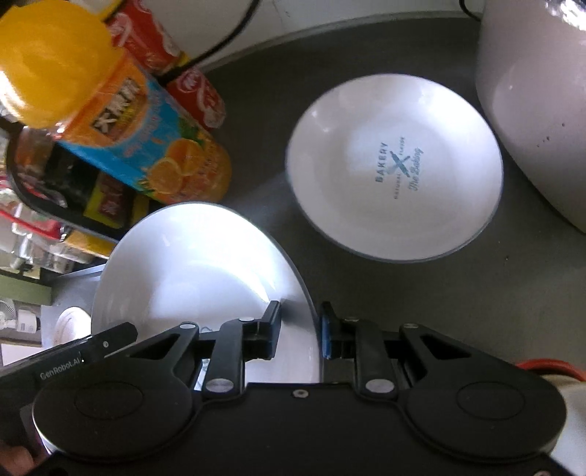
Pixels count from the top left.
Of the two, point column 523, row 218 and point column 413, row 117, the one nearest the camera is point column 523, row 218.
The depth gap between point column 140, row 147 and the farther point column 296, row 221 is 0.08 m.
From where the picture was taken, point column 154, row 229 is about 0.17 m away.
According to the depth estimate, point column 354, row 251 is 0.18 m from the camera.
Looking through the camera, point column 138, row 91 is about 0.14 m away.
